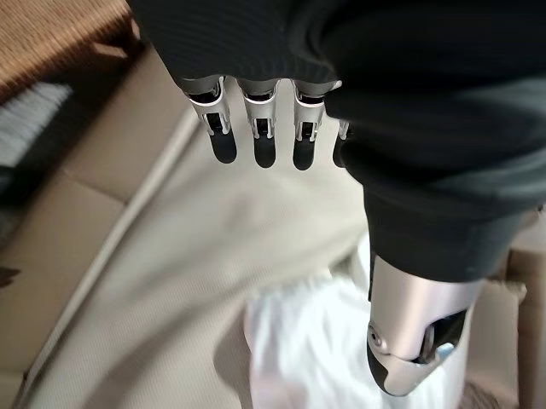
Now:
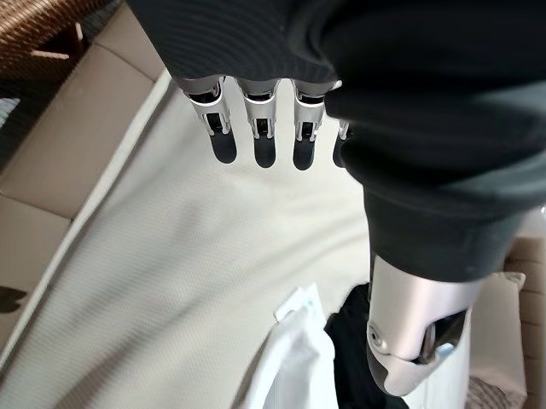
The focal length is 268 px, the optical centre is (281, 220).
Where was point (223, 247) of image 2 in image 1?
[268, 237]
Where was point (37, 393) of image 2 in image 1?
[97, 356]
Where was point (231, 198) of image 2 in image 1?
[275, 194]
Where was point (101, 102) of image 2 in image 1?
[158, 99]
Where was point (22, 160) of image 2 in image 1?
[90, 148]
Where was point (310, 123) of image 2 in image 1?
on the gripper
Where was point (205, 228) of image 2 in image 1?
[252, 219]
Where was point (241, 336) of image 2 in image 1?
[280, 316]
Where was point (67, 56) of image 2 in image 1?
[126, 56]
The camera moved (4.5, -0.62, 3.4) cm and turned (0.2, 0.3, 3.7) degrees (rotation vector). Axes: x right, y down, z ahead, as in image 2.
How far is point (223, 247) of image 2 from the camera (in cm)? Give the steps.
Match in image 1: (268, 237)
Lens distortion: small
With the camera's turn undone = (268, 237) rotated by (-0.2, -0.3, -3.7) degrees = (268, 239)
Parallax in x = 268 - 223 = 45 px
Pixels from centre = 268 - 281 = -13 px
Depth = (focal length * move right - pixels from centre * move ahead) / parallax = (268 * 4.5 - (-13) * 3.4) / 45 = (1206 - (-44.2)) / 45 = 1250.2 / 45 = 27.8 cm
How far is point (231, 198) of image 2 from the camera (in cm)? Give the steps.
Match in image 1: (275, 194)
Lens distortion: small
With the camera's turn undone = (275, 194) rotated by (-0.2, -0.3, -3.7) degrees = (272, 195)
Parallax in x = 272 - 231 = 41 px
Pixels from centre = 272 - 281 = -9 px
Depth = (focal length * move right - pixels from centre * move ahead) / parallax = (268 * 4.5 - (-9) * 3.4) / 41 = (1206 - (-30.6)) / 41 = 1236.6 / 41 = 30.2 cm
